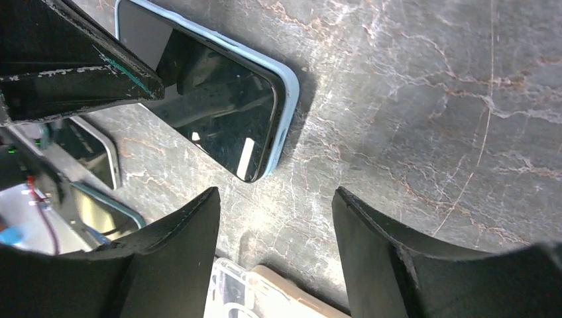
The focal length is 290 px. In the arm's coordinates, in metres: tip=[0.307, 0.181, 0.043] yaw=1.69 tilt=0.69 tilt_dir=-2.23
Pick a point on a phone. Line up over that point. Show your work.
Phone: at (227, 105)
Spot straight below the gripper: (307, 165)
Gap right in the picture ≈ -0.046 m
Gap up in the picture ≈ 0.036 m
Picture right, in the arm's axes = (cos(yaw), sin(yaw)) = (cos(1.69), sin(1.69)) = (-0.119, 0.993)
Picture up, in the arm's axes = (-sin(yaw), cos(yaw)) = (-0.993, -0.119)
Move = gap right * picture right + gap up * picture up = -0.046 * (-0.119, 0.993) + 0.036 * (-0.993, -0.119) = (-0.030, -0.050) m
New position = tip + move = (0.307, 0.181) + (-0.030, -0.050) = (0.277, 0.131) m
Distance to move = sqrt((-0.030)^2 + (-0.050)^2) = 0.058 m
Already lined up (within 0.02 m)? 0.058 >= 0.02, so no
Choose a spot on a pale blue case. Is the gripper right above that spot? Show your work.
Pale blue case: at (266, 62)
Spot straight below the gripper: (307, 165)
Gap right in the picture ≈ -0.018 m
Gap up in the picture ≈ 0.062 m
Picture right, in the arm's axes = (cos(yaw), sin(yaw)) = (cos(1.69), sin(1.69)) = (-0.119, 0.993)
Picture up, in the arm's axes = (-sin(yaw), cos(yaw)) = (-0.993, -0.119)
Move = gap right * picture right + gap up * picture up = -0.018 * (-0.119, 0.993) + 0.062 * (-0.993, -0.119) = (-0.059, -0.025) m
New position = tip + move = (0.307, 0.181) + (-0.059, -0.025) = (0.248, 0.156) m
Distance to move = sqrt((-0.059)^2 + (-0.025)^2) = 0.064 m
Lined up (within 0.02 m)? 0.064 >= 0.02, so no
